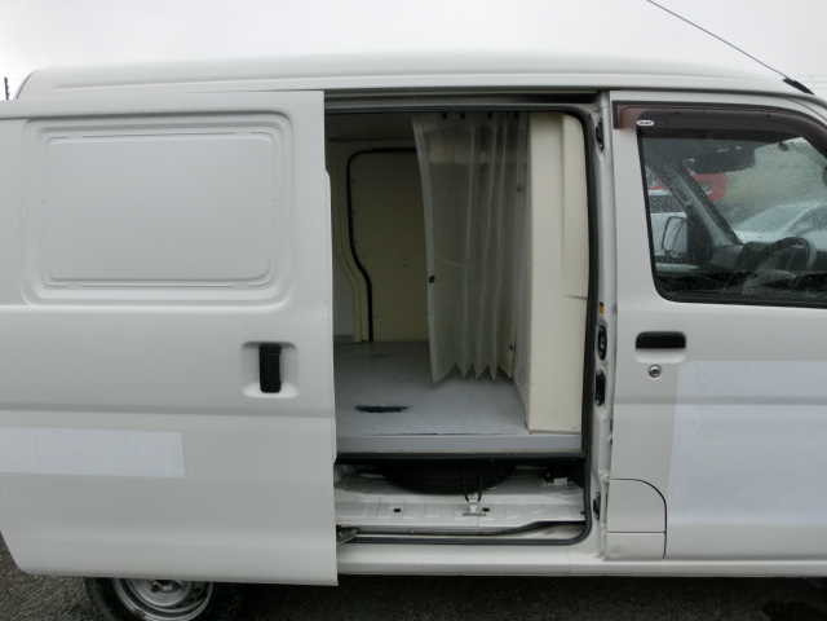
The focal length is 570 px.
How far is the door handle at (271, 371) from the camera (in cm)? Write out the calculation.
Edge pixels: (270, 343), (270, 393)
True size ≈ 13.9 cm
Apparent size = 393 - 343 = 50 px
Depth = focal length · true size / apparent size = 570 · 13.9 / 50 = 158.5 cm
